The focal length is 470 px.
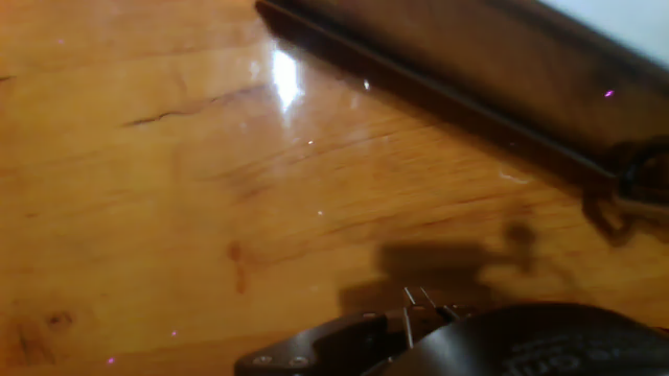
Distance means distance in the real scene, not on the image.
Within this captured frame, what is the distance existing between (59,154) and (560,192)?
47.6 centimetres

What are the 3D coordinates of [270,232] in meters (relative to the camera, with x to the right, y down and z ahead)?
(-0.068, 0.041, 0.452)

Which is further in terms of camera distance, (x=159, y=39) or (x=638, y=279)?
(x=638, y=279)

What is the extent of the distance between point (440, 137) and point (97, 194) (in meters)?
0.33

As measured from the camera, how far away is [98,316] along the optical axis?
1.490 ft

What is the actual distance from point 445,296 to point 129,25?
390 millimetres

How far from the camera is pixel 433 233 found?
1.502 feet

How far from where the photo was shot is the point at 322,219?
45.3 cm

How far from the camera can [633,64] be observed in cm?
20.0

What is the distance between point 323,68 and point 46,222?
0.975 feet

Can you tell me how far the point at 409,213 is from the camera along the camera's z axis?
0.46 metres

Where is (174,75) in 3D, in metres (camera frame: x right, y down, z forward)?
(-0.153, -0.105, 0.435)

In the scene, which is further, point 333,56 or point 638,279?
point 638,279

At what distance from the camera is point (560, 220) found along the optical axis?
46.2cm

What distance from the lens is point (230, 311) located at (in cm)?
45.7

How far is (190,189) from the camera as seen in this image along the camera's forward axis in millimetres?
446

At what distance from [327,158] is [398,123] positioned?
0.07 metres

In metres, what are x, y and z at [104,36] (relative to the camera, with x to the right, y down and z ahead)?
(-0.215, -0.140, 0.431)

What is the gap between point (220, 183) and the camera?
0.45m

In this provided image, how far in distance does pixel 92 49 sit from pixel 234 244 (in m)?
0.22
